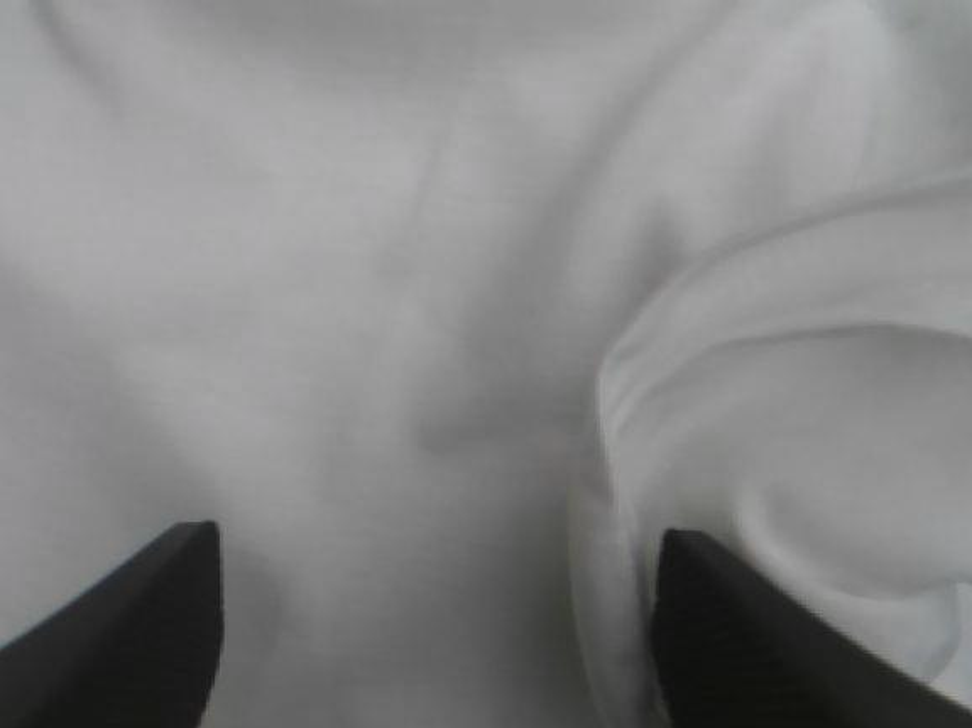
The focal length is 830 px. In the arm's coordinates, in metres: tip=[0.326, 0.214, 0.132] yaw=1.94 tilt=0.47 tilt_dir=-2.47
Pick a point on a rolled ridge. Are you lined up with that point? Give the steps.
Rolled ridge: pixel (614, 575)
Where the gripper would land: (466, 548)
Offset right in the image ≈ 0.027 m
Offset up in the image ≈ -0.001 m
Image right, in the arm's axes = (cos(yaw), sin(yaw)) = (cos(1.94), sin(1.94)) = (-0.361, 0.933)
Image up, in the arm's axes = (-sin(yaw), cos(yaw)) = (-0.933, -0.361)
Move = offset right · image right + offset up · image up = 0.027 · (-0.361, 0.933) + (-0.001) · (-0.933, -0.361) = (-0.009, 0.026) m
Goal = tip + move = (0.326, 0.214) + (-0.009, 0.026) = (0.317, 0.240) m
Length of the move = √((-0.009)² + 0.026²) = 0.028 m
Lined up (within 0.02 m)? 0.028 ≥ 0.02, so no
